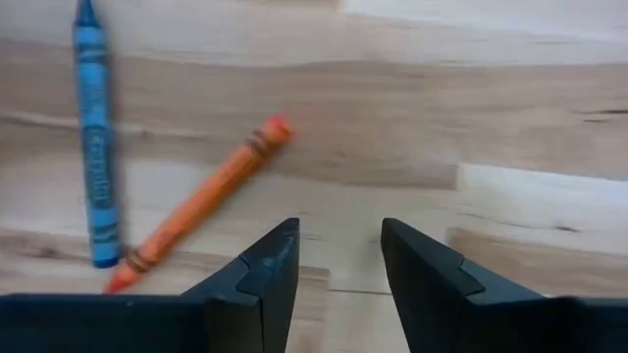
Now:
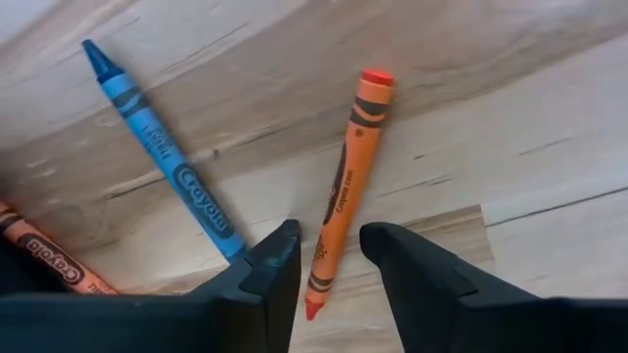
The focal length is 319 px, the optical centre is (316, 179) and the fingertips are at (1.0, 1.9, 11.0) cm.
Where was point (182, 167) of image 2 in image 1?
[97, 127]
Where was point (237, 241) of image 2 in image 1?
[112, 215]
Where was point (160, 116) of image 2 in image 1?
[111, 78]
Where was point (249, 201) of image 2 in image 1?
[143, 185]
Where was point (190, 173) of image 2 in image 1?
[100, 135]
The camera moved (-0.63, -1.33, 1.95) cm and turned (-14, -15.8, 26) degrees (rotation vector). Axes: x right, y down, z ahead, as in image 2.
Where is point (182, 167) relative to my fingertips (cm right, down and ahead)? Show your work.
Match in image 1: (97, 127)
Lens distortion: small
With the camera's turn undone = (97, 127) rotated by (14, 15.8, -26) degrees = (185, 133)
Shift in y = 133 − 167 = -34 px
Pixels from centre = 133 − 179 = -46 px
Depth = (focal length × move down − pixels from centre × move ahead) / shift = (319 × (-1.33) − (-46) × 1.95) / (-34) = (-424.27 − (-89.7)) / (-34) = -334.57 / (-34) = 9.8 cm
Right of the camera = (x − centre x) × depth / focal length = (182 − 316) × 9.8 / 319 = -4.1 cm
Down from the camera = (y − centre y) × depth / focal length = (167 − 179) × 9.8 / 319 = -0.4 cm
Offset = (right, down, depth) − fingertips = (-4.1, -0.4, 9.8) − (1.0, 1.9, 11.0) = (-5.1, -2.3, -1.2) cm
Between the fingers? no
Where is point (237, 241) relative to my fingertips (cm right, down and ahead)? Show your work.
Match in image 1: (112, 215)
Lens distortion: small
With the camera's turn undone = (112, 215) rotated by (14, 15.8, -26) degrees = (235, 196)
Shift in y = 196 − 241 = -45 px
Pixels from centre = 196 − 179 = 17 px
Depth = (focal length × move down − pixels from centre × move ahead) / shift = (319 × (-1.33) − 17 × 1.95) / (-45) = (-424.27 − 33.15) / (-45) = -457.42 / (-45) = 10.2 cm
Right of the camera = (x − centre x) × depth / focal length = (237 − 316) × 10.2 / 319 = -2.5 cm
Down from the camera = (y − centre y) × depth / focal length = (241 − 179) × 10.2 / 319 = 2.0 cm
Offset = (right, down, depth) − fingertips = (-2.5, 2.0, 10.2) − (1.0, 1.9, 11.0) = (-3.5, 0.1, -0.8) cm
Between the fingers? maybe
